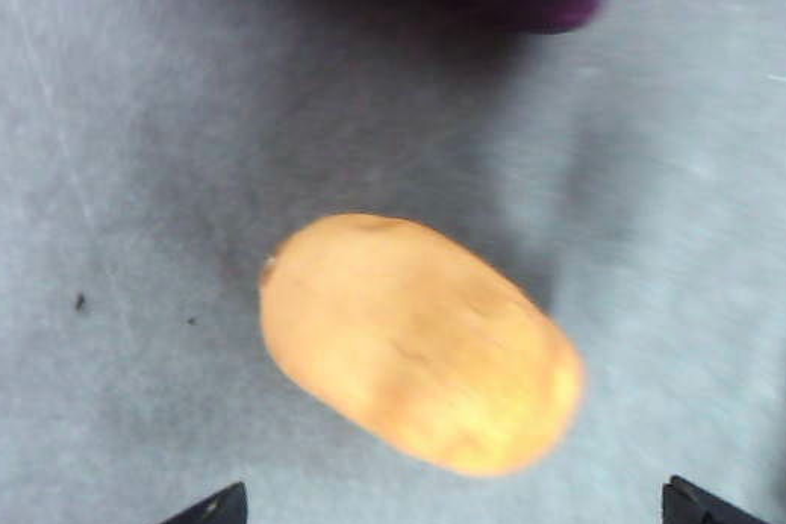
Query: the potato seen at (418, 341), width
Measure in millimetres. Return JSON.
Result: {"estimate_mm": 53}
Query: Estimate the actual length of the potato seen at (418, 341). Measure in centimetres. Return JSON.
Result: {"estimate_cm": 9.2}
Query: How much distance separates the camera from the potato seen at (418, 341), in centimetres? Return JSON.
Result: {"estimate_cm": 16.8}
